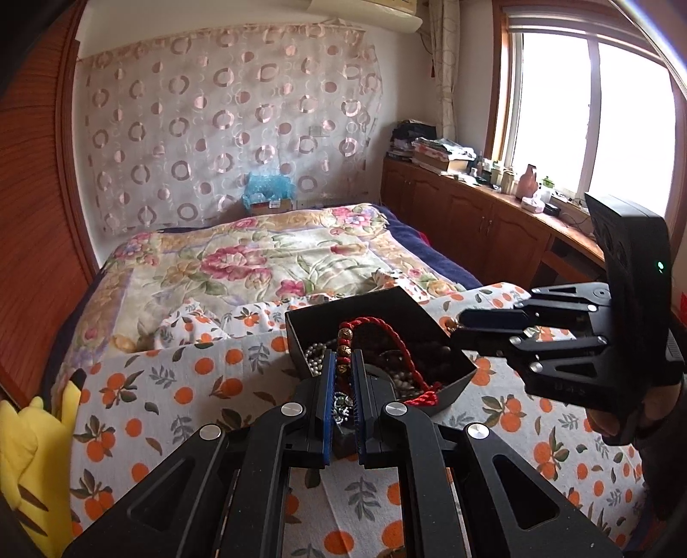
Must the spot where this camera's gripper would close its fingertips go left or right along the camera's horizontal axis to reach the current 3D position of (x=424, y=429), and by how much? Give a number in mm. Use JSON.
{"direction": "right", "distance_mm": 24}

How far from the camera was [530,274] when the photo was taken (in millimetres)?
1114

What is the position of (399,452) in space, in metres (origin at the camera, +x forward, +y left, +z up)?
(0.065, -0.016, -0.047)

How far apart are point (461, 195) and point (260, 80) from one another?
1.560 meters

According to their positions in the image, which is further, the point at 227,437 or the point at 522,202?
the point at 522,202

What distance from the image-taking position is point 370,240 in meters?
1.163

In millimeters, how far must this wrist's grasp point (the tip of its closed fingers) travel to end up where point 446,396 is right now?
116

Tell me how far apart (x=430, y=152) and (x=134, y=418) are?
192.0 cm

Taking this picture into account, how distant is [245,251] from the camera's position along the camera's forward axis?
102.4 cm

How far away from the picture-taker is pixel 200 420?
19.2 cm

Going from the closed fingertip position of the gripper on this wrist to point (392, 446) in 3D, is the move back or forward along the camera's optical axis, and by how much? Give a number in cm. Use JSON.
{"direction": "back", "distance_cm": 6.3}

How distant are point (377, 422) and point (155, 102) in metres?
2.063

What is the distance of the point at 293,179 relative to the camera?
1.865m

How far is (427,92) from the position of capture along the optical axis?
1.715m

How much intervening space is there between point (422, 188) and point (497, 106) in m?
0.895

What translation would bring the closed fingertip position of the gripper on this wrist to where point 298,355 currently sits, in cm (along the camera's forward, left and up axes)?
(8.6, 3.8, -1.9)

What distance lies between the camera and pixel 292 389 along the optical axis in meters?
0.234

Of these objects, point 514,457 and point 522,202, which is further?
point 522,202

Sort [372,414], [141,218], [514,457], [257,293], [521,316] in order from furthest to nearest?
1. [141,218]
2. [257,293]
3. [521,316]
4. [372,414]
5. [514,457]

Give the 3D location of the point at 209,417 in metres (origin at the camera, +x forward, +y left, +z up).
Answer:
(0.196, 0.120, -0.113)

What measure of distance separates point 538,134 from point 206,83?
90.42 inches

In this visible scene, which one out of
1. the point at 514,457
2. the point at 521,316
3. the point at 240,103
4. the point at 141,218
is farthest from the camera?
the point at 141,218

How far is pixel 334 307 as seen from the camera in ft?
0.839

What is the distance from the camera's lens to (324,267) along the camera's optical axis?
940mm

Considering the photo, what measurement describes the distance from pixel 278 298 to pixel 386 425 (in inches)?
28.73

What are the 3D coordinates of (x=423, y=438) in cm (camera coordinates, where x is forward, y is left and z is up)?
(6.4, -2.3, -4.1)
